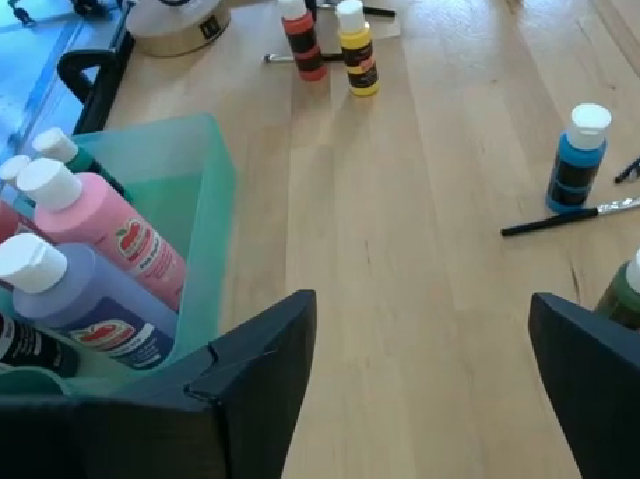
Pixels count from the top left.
In the image, the pink bottle seen at (85,214) is, relative to the blue bottle seen at (579,155), on the left.
The purple bottle seen at (76,295) lies, in relation to the blue bottle seen at (579,155), on the left side of it in the image.
In this shot, the vertical image direction of the purple bottle seen at (76,295) with respect to the blue bottle seen at (579,155) is down.
